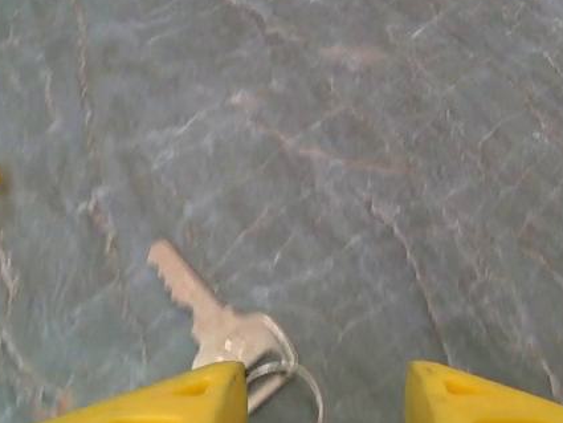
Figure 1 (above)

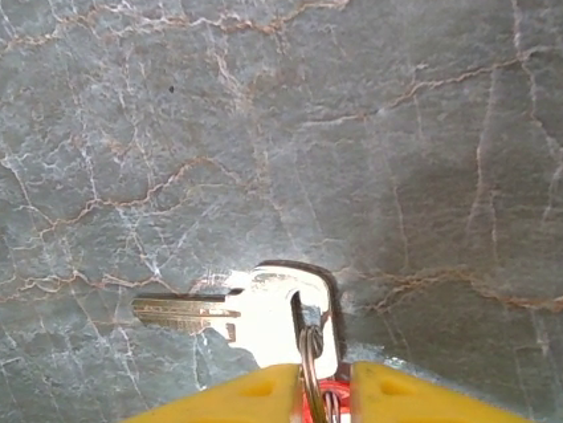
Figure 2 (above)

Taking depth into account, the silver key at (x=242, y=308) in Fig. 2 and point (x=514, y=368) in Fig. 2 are 5.6 cm apart.
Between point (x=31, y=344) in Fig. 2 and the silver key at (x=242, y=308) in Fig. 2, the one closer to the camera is the silver key at (x=242, y=308) in Fig. 2.
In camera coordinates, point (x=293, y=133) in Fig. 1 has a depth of 17.1 cm.
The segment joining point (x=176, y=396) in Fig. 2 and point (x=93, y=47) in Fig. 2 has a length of 8.4 cm.
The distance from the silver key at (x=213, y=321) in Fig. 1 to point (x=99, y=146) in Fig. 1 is 6.9 cm.
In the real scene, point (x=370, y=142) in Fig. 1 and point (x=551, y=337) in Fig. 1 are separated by 8.0 cm, point to point.
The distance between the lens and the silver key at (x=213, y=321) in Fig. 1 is 14.0 cm.
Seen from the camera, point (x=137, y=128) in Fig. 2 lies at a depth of 11.4 cm.
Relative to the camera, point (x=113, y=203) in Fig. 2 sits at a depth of 12.3 cm.
